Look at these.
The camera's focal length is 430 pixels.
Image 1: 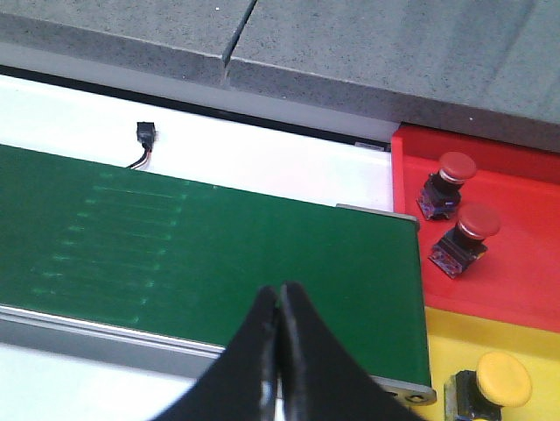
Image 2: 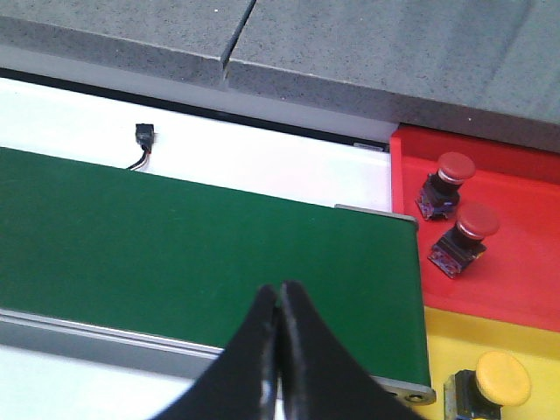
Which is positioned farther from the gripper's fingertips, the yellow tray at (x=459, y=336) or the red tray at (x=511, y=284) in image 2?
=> red tray
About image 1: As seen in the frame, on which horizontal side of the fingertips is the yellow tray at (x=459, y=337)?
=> right
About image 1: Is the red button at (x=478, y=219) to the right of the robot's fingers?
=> yes
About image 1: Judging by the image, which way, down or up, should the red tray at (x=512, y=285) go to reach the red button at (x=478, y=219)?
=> up
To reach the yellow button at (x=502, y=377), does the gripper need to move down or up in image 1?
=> down
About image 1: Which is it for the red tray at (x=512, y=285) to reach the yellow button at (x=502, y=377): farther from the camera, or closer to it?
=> closer
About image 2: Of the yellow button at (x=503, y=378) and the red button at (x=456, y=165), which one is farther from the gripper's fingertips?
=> red button
